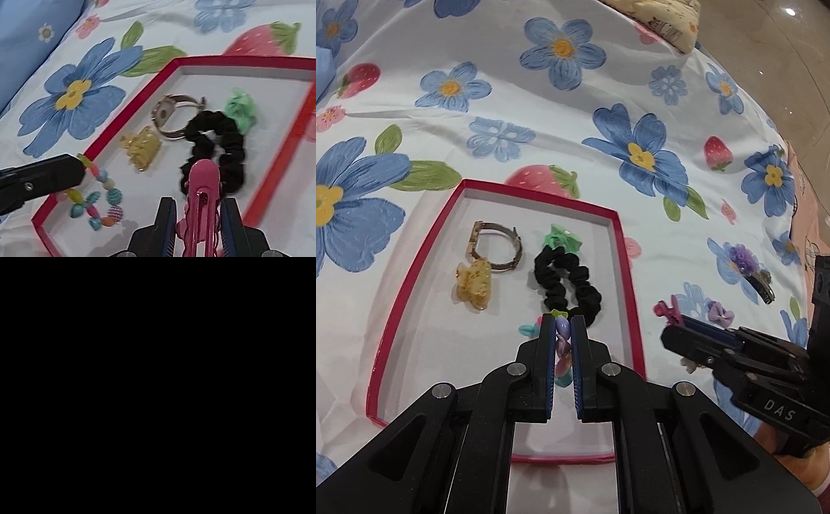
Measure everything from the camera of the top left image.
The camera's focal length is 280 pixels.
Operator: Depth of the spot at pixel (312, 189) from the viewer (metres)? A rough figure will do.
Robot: 0.18 metres.
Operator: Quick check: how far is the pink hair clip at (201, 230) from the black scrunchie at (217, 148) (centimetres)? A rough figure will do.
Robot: 14 centimetres.
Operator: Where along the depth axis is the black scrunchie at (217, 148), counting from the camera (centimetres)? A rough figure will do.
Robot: 25 centimetres.
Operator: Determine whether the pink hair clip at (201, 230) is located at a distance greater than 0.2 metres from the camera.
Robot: No.
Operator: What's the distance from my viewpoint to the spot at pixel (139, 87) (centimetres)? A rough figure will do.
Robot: 40 centimetres.
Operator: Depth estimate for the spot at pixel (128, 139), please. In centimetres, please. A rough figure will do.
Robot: 29 centimetres.
